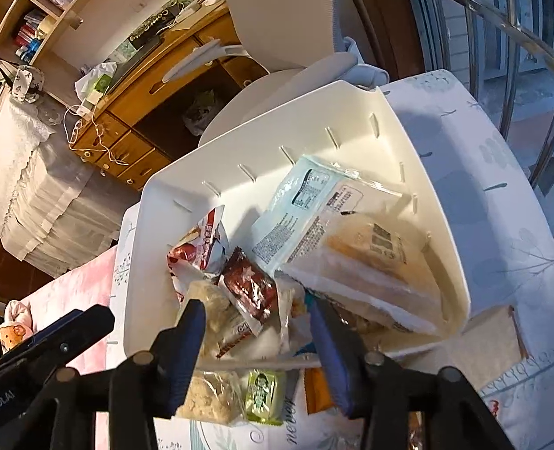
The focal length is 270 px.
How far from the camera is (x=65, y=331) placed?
0.337 ft

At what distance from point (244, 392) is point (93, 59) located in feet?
5.593

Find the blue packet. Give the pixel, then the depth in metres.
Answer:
(295, 209), 0.282 metres

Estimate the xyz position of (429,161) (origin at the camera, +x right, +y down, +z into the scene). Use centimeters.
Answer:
(16.3, -6.8, 25.5)

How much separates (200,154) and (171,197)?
0.092m

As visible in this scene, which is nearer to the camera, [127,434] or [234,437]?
[127,434]

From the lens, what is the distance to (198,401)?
0.769 feet

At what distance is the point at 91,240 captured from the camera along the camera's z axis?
4.993 ft

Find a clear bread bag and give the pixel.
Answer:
[372,267]

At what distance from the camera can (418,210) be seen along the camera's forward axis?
0.742 feet

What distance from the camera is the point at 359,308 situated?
155 mm

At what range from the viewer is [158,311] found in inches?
11.62

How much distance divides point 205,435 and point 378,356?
0.937 ft

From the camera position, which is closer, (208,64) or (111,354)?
(111,354)

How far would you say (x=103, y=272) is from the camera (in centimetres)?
68.8

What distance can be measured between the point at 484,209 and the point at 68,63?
1.835 metres

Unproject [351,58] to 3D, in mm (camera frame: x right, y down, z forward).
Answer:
(124, -266, 372)

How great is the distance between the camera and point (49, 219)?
4.122 ft
